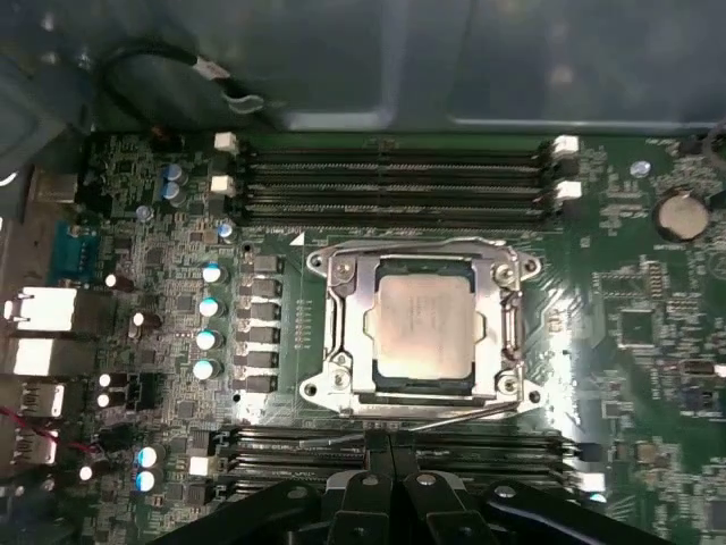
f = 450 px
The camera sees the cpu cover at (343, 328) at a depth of 192 millimeters.
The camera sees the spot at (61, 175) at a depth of 187 millimeters.
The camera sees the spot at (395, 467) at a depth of 130 millimeters.
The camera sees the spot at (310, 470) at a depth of 181 millimeters.
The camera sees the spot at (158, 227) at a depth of 208 millimeters.
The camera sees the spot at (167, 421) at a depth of 192 millimeters.
